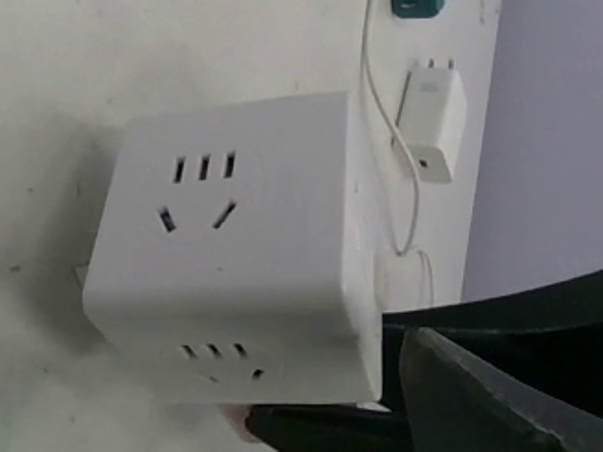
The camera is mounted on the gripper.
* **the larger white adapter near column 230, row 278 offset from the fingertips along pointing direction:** 1.0 centimetres
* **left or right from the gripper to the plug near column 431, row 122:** right
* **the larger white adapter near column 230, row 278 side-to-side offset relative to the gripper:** 0.8 centimetres right
